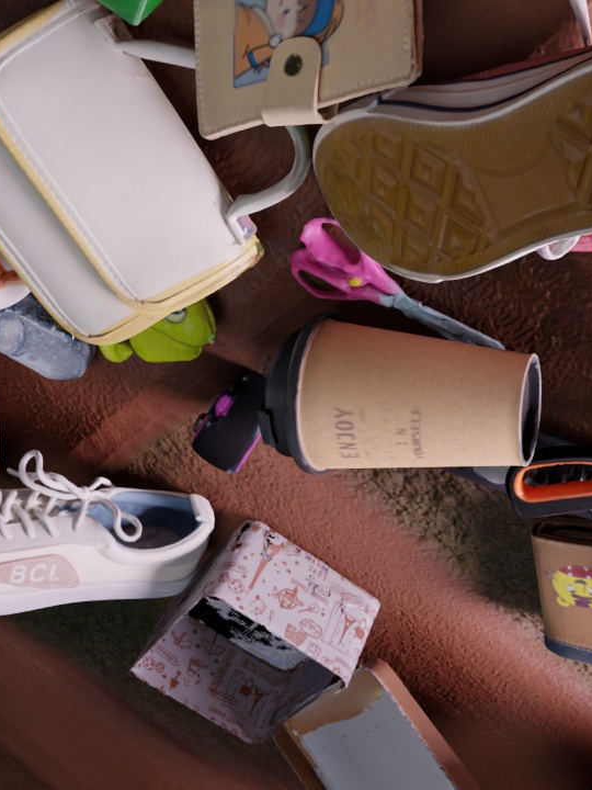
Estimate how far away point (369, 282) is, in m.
0.560
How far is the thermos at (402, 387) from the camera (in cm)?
55.9
